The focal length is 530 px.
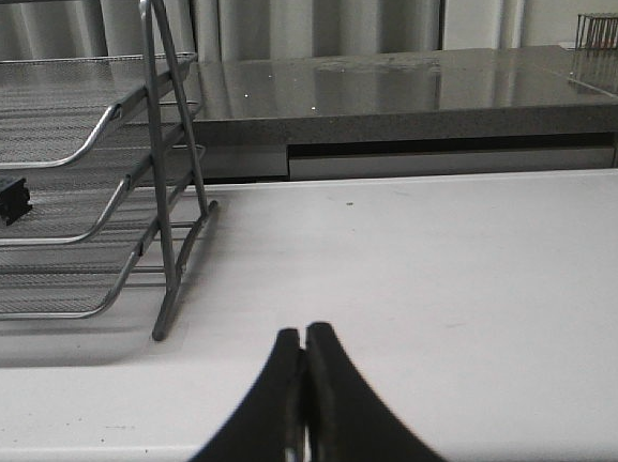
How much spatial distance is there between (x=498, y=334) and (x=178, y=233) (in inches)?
13.68

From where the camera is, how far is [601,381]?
381 millimetres

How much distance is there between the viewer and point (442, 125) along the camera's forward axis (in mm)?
717

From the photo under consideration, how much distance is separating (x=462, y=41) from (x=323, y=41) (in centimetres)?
32.8

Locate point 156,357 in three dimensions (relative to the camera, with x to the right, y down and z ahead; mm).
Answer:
(-120, 100, 419)

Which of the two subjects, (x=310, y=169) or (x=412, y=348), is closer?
(x=412, y=348)

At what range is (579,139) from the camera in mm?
741

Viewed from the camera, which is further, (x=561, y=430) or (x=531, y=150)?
(x=531, y=150)

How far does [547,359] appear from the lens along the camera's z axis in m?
0.403

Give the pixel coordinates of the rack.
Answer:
(169, 193)

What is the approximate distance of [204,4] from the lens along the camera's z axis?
1.231 metres

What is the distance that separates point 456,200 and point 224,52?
83.0 cm

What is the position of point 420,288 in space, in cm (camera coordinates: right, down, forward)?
(10.4, 5.3, 49.5)

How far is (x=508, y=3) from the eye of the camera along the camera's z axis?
3.943ft

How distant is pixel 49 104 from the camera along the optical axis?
1.850 ft

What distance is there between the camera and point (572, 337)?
425 mm

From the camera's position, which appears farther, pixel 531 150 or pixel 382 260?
pixel 531 150

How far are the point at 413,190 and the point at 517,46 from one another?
743mm
